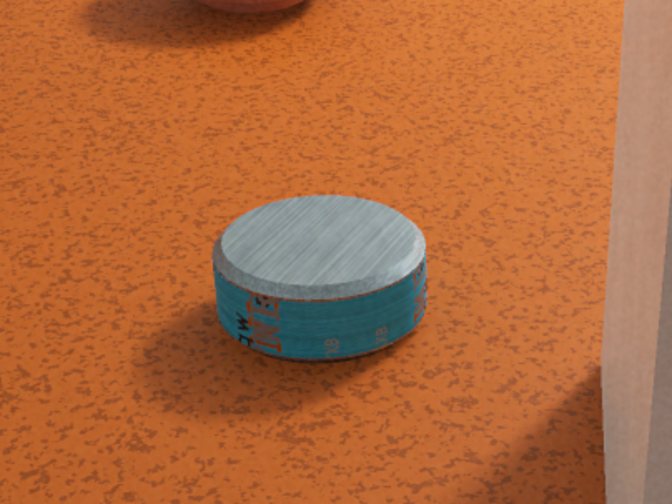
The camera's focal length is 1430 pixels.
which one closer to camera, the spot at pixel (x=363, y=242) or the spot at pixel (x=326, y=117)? The spot at pixel (x=363, y=242)
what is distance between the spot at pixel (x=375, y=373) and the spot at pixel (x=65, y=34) 0.430m
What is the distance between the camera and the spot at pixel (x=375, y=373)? 0.548m
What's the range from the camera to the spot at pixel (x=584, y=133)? 0.741m
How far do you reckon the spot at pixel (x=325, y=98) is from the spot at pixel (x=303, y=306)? 0.275m
